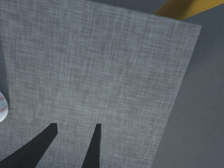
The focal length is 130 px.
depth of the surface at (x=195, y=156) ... 125 cm
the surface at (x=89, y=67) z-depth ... 21 cm
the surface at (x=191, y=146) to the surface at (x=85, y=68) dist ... 140 cm
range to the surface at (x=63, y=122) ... 23 cm
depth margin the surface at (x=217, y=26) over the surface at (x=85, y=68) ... 74 cm
